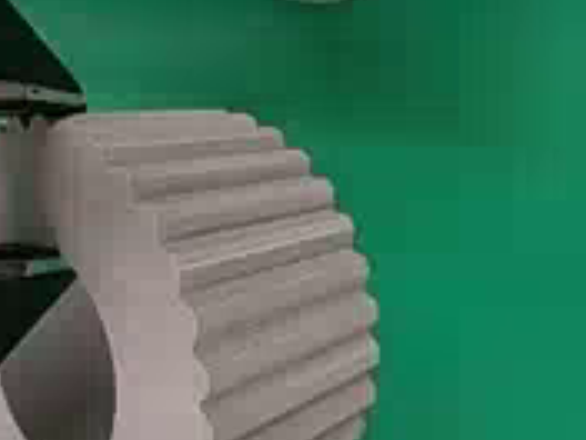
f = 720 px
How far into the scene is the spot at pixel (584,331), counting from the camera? Around 0.366 metres.
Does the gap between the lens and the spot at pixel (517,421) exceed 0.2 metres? yep
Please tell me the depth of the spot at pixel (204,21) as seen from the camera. 0.319 metres.
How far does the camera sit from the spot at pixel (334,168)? 0.333 metres.
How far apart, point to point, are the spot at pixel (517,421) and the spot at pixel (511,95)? The distance is about 0.165 metres.
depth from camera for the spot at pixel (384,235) 0.338 metres or so.
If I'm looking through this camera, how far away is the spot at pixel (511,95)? Roughly 0.359 metres.
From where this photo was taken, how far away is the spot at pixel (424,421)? Depth: 0.341 metres.
